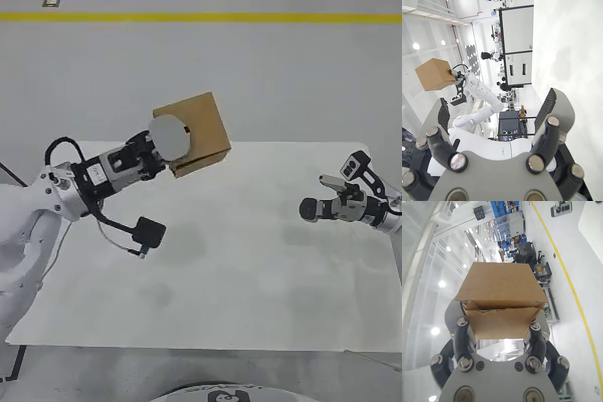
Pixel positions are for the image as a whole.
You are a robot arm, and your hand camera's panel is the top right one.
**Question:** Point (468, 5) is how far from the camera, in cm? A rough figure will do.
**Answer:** about 519 cm

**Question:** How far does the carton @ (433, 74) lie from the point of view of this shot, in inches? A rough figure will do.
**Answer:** about 12 in

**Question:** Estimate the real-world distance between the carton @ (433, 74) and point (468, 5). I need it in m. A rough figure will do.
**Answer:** about 7.41 m

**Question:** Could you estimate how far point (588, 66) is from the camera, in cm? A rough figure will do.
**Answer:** about 24 cm

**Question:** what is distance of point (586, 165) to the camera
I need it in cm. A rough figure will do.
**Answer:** about 27 cm

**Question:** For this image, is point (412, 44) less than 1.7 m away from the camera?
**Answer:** no

